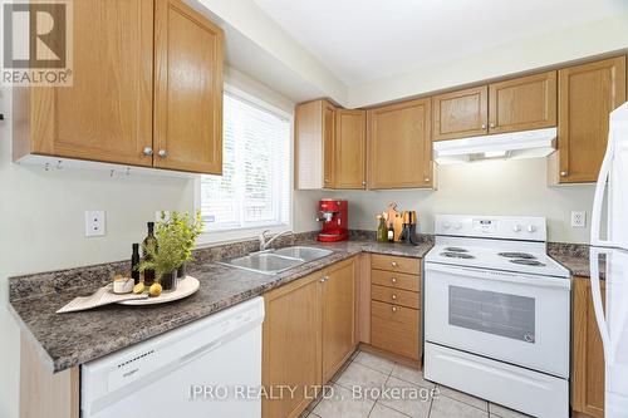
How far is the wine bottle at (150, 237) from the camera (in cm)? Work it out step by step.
Endpoints: (148, 221), (148, 286)
Physical span ≈ 26.0 cm
Span in pixels = 286 − 221 = 65 px
Focal length ≈ 260 px
Distance = focal length × physical span / span in pixels = 260 × 26.0 / 65 = 104.0 cm
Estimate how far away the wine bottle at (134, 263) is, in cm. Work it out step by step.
Endpoints: (135, 242), (134, 284)
Physical span ≈ 17.2 cm
Span in pixels = √((135 − 134)² + (284 − 242)²) = 42 px
Distance = focal length × physical span / span in pixels = 260 × 17.2 / 42 = 106.5 cm
